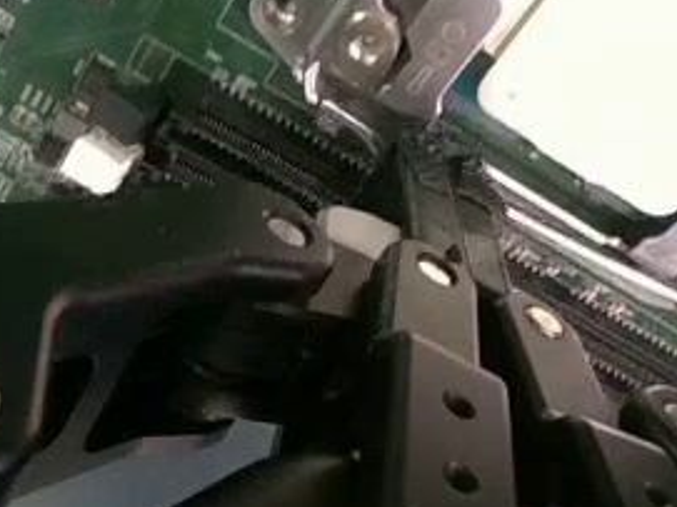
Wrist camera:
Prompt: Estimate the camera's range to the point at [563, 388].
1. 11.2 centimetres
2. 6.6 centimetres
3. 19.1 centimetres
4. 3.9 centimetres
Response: 1. 11.2 centimetres

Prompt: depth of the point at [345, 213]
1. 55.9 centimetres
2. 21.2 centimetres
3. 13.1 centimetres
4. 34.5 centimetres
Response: 3. 13.1 centimetres

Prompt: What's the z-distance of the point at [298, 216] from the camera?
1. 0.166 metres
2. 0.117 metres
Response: 2. 0.117 metres

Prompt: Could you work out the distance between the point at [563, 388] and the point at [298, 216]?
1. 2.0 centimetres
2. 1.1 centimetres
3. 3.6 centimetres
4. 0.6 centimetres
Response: 3. 3.6 centimetres

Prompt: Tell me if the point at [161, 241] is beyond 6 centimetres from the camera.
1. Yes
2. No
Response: 1. Yes

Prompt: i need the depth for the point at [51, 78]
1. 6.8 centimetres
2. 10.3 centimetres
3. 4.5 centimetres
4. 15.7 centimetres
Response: 4. 15.7 centimetres

